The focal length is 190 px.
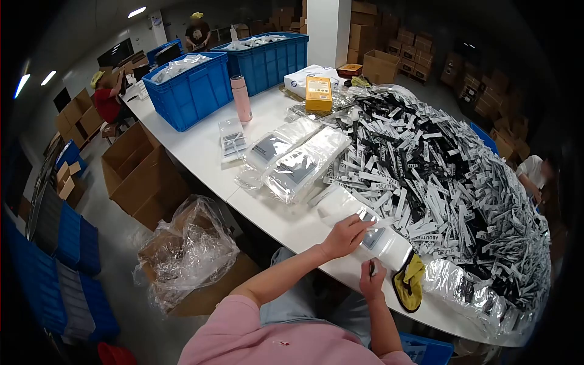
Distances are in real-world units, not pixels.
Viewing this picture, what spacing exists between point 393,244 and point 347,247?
0.200m

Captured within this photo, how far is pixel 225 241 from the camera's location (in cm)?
67.0

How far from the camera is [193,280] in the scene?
56.0 cm

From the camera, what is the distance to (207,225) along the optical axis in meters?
0.874

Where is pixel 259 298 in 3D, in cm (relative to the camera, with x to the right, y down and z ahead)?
(-6.1, 23.8, 32.3)

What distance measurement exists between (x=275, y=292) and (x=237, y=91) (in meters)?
0.807

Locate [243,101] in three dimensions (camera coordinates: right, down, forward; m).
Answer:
(-0.214, -0.382, 0.810)

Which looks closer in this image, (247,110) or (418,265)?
(418,265)

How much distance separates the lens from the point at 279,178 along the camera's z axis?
21.95 inches

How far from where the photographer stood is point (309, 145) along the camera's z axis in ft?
2.090

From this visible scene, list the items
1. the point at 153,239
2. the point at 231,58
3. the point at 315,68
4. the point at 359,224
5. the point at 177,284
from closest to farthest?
the point at 359,224, the point at 177,284, the point at 153,239, the point at 231,58, the point at 315,68

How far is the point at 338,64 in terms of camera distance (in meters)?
2.387

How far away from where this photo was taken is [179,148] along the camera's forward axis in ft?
2.625

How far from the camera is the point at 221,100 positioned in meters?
0.969

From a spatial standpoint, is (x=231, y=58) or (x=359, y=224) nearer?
(x=359, y=224)

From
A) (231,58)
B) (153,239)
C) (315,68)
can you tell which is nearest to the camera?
(153,239)

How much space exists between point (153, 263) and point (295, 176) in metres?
0.710

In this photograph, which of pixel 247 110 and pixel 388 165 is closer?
pixel 388 165

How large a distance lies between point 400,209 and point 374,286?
297 millimetres

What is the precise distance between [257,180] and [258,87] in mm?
704

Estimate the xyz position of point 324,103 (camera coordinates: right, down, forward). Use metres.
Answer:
(0.167, -0.366, 0.815)

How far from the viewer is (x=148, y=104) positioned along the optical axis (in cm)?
123.9

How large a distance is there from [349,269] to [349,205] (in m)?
0.193
